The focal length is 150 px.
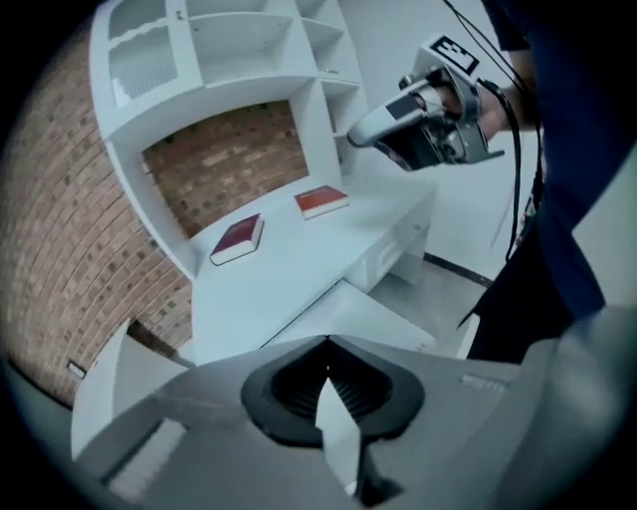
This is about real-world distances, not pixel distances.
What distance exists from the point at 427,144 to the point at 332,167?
1.782 feet

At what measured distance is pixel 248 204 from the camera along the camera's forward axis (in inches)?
24.67

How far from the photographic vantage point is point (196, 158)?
0.455 meters

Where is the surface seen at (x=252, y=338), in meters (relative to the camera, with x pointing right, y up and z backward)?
(-0.117, -0.133, -0.219)

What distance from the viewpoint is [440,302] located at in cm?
96.2

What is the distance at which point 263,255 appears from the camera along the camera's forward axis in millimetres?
399

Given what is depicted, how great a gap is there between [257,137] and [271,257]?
0.637 m

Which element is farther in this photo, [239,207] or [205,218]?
[239,207]

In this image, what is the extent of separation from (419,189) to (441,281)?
96.0 cm

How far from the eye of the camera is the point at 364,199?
52.7 centimetres

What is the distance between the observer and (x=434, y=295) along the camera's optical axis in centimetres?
101.4

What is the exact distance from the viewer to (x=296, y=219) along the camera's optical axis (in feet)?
1.722

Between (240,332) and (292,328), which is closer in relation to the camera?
(240,332)

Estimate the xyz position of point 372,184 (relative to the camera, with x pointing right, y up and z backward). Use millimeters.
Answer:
(233, 345, -644)

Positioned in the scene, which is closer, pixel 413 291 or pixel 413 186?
pixel 413 186

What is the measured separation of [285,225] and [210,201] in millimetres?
411

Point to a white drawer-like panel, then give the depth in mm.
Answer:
[363,314], 364 mm

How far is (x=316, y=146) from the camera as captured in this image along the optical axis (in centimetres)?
60.0
